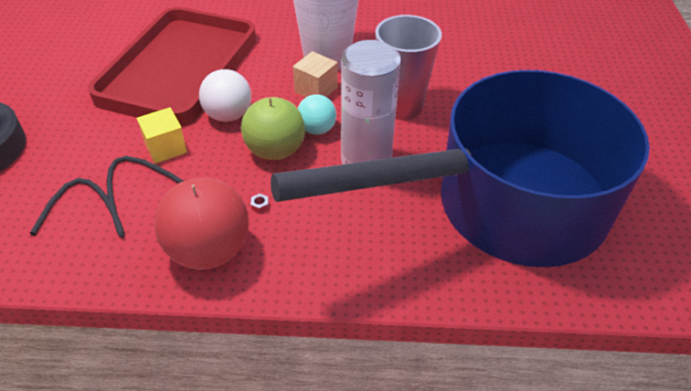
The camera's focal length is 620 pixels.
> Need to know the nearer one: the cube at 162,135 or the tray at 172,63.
cube
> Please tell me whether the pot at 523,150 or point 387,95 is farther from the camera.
pot at 523,150
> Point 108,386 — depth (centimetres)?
145.1
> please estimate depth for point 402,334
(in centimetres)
53.5
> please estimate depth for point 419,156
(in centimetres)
51.2
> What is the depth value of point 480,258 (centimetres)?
57.1
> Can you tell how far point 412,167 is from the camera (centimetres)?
50.5
